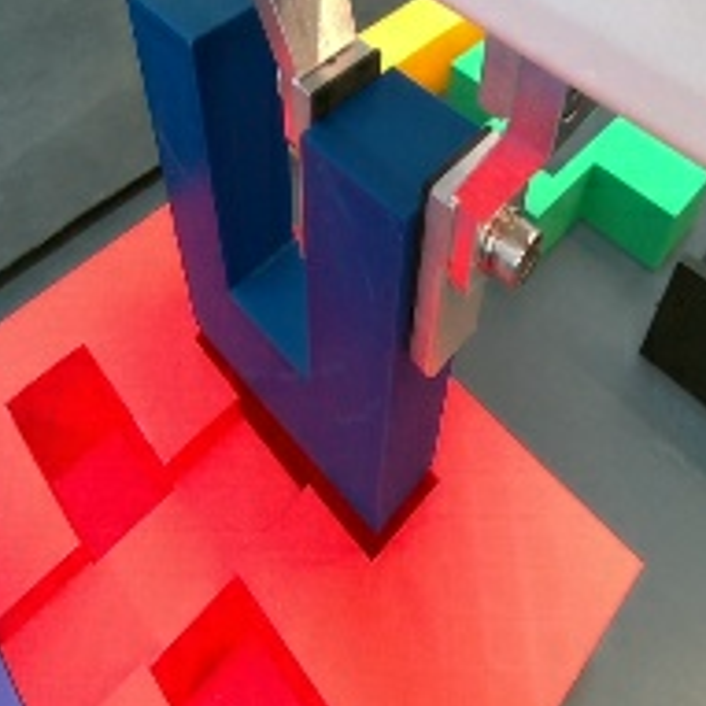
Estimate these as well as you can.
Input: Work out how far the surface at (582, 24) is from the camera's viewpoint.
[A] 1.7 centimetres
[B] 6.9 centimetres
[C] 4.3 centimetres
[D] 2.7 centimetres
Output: [B] 6.9 centimetres
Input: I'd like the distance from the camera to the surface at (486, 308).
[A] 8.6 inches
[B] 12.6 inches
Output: [B] 12.6 inches
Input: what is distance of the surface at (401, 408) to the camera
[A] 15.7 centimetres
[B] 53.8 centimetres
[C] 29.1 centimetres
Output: [A] 15.7 centimetres
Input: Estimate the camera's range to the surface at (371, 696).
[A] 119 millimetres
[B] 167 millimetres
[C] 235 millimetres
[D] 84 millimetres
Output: [B] 167 millimetres
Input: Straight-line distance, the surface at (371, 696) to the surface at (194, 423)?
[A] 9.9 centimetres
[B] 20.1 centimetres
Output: [A] 9.9 centimetres
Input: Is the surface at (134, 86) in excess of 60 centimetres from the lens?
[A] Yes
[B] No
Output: [B] No
